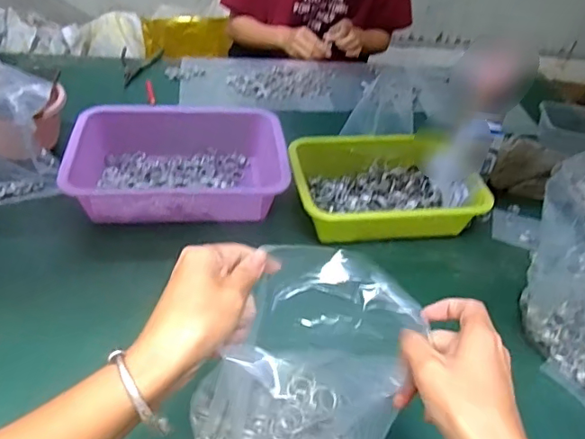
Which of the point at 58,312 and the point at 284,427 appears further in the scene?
the point at 58,312

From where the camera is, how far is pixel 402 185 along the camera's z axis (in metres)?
0.816

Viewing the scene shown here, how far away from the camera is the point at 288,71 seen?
1.143m

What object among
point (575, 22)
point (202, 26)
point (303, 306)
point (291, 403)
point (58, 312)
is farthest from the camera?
point (575, 22)

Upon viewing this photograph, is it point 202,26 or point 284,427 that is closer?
point 284,427

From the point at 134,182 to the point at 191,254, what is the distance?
18.57 inches

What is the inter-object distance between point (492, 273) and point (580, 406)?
20.7cm

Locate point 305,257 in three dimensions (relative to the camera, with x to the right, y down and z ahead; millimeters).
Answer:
(10, 29, 404)

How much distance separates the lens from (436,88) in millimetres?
1153

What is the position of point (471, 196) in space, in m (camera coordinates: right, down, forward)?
(0.257, -0.033, 0.754)

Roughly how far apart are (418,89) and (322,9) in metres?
0.371

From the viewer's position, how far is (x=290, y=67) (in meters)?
1.157

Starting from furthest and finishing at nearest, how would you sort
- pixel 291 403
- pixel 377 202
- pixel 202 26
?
pixel 202 26
pixel 377 202
pixel 291 403

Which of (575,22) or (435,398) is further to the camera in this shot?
(575,22)

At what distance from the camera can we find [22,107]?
0.707 m

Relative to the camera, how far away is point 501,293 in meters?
0.688

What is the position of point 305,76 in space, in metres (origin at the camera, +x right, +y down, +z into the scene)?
(0.028, -0.310, 1.133)

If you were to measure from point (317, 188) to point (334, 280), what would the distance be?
419 mm

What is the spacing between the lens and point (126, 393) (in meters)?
0.285

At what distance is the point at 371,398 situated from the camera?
0.438 metres

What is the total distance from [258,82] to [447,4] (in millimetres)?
1386

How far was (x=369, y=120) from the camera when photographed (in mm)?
818

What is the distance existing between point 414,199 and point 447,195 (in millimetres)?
51
